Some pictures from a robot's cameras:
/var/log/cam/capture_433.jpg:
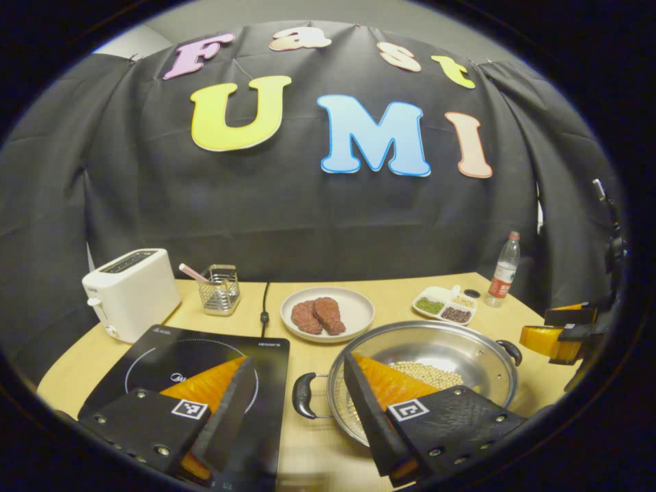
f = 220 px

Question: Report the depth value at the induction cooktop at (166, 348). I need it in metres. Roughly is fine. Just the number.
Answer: 0.24

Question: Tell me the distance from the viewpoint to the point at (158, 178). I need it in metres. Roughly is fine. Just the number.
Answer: 0.54

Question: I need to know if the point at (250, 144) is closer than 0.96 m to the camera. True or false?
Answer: true

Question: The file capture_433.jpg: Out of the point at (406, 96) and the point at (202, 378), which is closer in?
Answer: point at (202, 378)

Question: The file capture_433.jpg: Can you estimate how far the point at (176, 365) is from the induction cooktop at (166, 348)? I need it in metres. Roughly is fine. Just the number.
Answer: 0.05

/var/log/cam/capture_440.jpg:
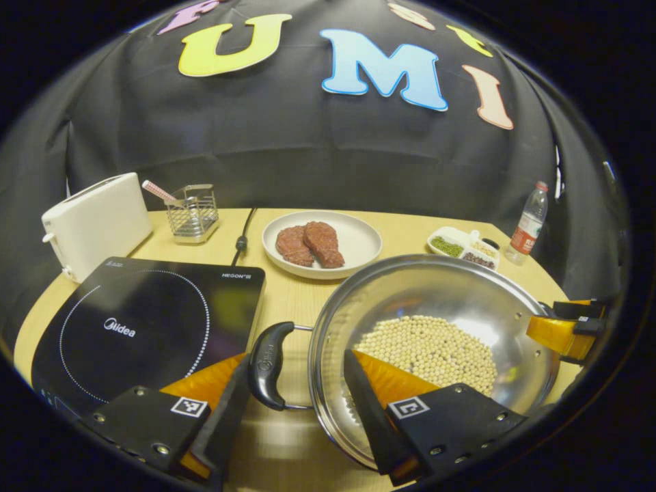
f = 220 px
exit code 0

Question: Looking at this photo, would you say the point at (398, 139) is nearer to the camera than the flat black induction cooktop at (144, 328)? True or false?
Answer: false

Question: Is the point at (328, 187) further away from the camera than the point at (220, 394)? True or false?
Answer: true

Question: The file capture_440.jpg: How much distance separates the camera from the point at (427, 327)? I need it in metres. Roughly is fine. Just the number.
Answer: 0.23

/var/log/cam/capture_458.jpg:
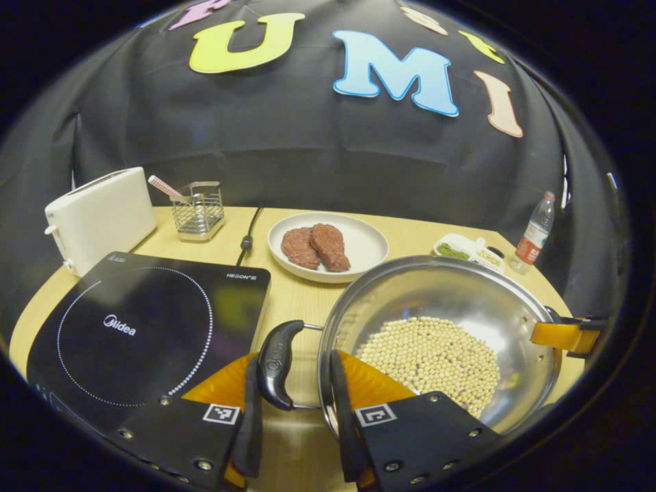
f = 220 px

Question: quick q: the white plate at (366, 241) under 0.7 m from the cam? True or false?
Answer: true

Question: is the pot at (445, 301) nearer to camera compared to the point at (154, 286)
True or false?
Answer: false

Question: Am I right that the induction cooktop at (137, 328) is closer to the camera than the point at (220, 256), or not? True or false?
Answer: true

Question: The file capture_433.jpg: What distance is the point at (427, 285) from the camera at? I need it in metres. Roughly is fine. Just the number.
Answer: 0.62

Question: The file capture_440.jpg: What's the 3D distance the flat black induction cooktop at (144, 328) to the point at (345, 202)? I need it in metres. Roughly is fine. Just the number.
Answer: 0.55

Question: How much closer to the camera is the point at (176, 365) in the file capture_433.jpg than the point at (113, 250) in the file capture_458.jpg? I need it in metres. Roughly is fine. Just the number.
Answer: 0.04

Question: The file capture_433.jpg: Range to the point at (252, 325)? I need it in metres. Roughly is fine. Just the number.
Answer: 0.43

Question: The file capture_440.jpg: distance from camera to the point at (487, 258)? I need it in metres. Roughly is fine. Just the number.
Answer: 0.36

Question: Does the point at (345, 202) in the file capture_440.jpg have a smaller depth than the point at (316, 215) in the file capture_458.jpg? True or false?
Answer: false

